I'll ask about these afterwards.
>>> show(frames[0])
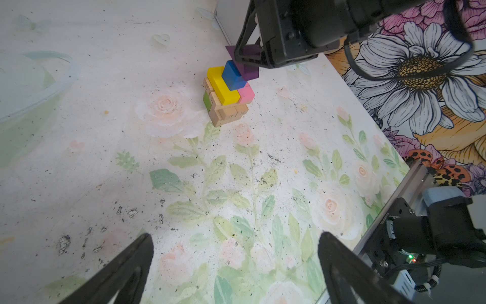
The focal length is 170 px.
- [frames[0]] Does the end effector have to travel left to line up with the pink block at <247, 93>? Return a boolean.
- false
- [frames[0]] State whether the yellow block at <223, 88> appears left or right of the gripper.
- left
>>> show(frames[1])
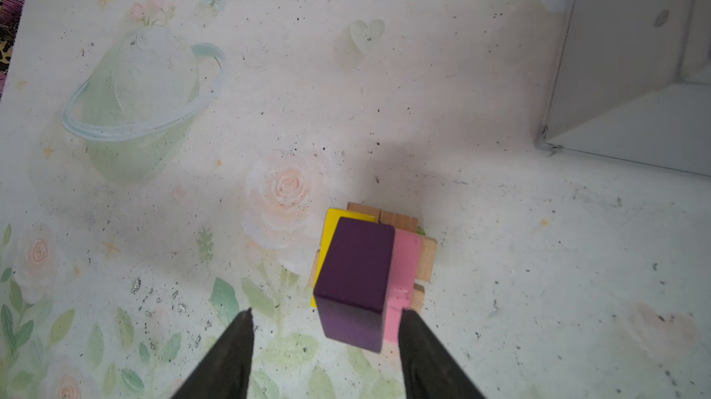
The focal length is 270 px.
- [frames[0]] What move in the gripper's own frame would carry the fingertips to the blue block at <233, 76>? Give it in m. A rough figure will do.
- 0.00 m left, 0.06 m up, 0.21 m forward
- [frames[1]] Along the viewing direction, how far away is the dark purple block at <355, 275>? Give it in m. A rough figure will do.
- 0.12 m
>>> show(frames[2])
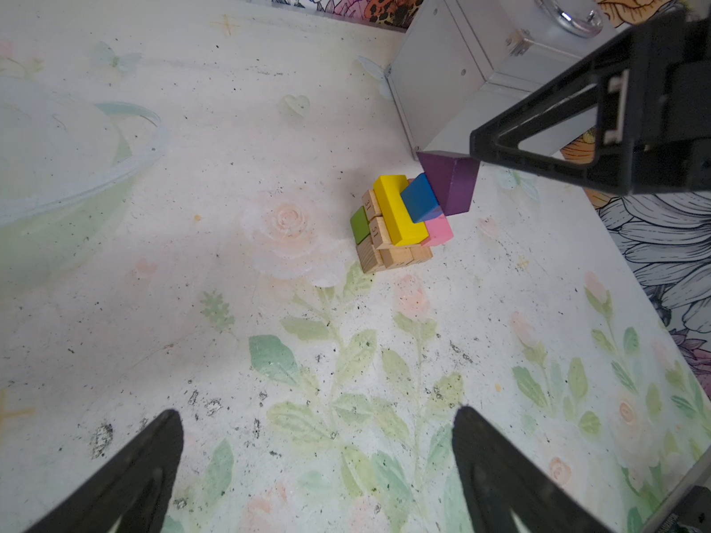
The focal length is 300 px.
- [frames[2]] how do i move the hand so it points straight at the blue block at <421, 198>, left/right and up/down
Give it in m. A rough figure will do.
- 0.09 m right, 0.01 m up
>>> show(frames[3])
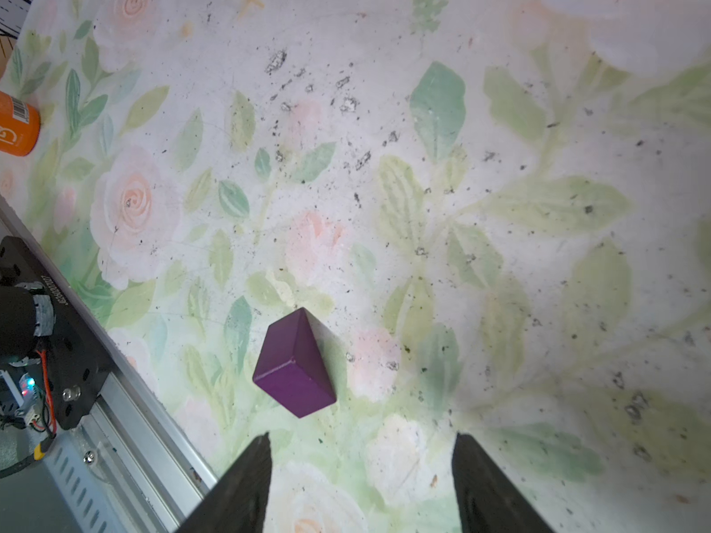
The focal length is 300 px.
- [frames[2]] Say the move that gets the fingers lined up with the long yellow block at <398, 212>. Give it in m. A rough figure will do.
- 0.07 m right, 0.00 m up
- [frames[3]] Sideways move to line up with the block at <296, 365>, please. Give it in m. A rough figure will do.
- 0.03 m left
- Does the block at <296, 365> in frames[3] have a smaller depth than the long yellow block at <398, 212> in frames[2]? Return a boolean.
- true
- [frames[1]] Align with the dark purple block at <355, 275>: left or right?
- right
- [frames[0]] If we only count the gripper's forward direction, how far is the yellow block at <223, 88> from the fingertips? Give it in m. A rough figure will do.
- 0.22 m
